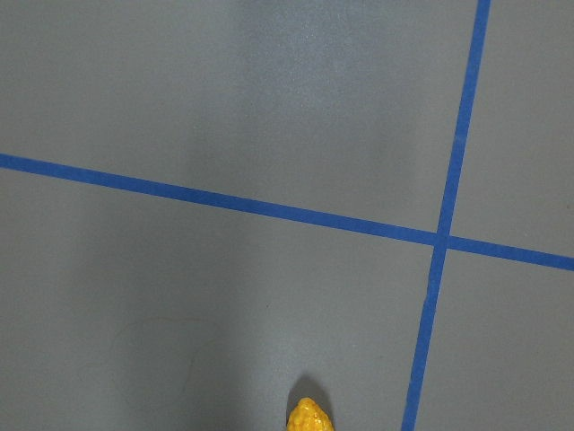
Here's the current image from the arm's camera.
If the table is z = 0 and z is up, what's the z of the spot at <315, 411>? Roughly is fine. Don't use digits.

twenty-five millimetres

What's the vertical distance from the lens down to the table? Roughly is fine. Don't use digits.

three hundred nine millimetres

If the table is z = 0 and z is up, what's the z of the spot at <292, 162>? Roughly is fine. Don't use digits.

zero millimetres

